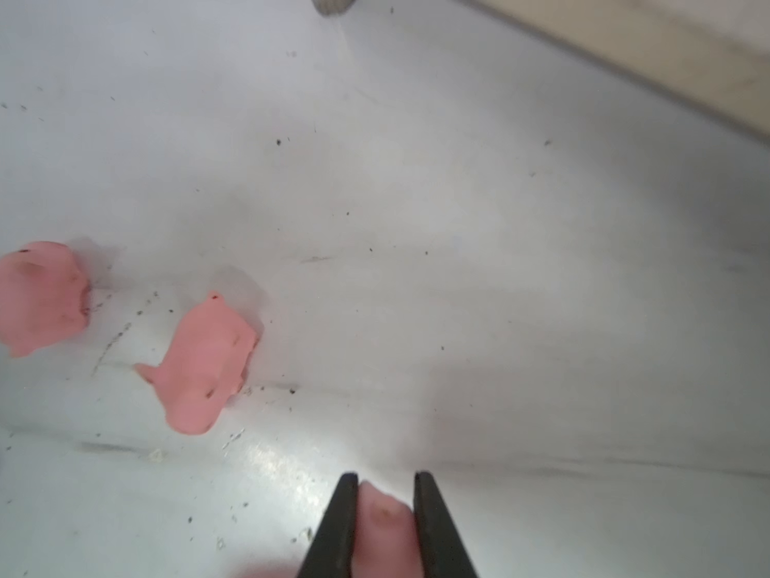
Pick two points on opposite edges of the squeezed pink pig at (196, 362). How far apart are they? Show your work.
Physical size ≈ 3.0 cm
Edge pixels: (173, 338), (230, 396)
Size in the image = √((230 - 173)² + (396 - 338)²) = 81 px
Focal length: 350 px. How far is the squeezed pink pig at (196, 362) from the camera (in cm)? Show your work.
Distance = focal length × physical size / size in the image = 350 × 3.0 / 81 = 13.0 cm
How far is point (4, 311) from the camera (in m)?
0.146
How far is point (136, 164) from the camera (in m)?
0.172
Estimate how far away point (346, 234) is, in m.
0.151
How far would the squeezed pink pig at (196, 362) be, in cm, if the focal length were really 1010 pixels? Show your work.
Distance = focal length × physical size / size in the image = 1010 × 3.0 / 81 = 37.4 cm
